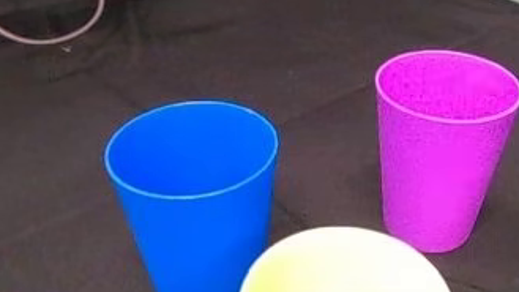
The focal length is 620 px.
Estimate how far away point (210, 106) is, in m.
0.257
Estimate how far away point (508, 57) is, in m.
0.471
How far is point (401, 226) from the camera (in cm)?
29.9
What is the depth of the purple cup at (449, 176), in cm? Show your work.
Physical size ≈ 9.6 cm
Endpoints: (449, 51), (449, 250)
Size in the image = 250 - 51 = 199 px
Distance = focal length × physical size / size in the image = 620 × 9.6 / 199 = 29.9 cm
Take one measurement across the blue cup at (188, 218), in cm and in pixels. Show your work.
Physical size ≈ 5.6 cm
Endpoints: (134, 239), (272, 186)
Size in the image = √((272 - 134)² + (239 - 186)²) = 148 px
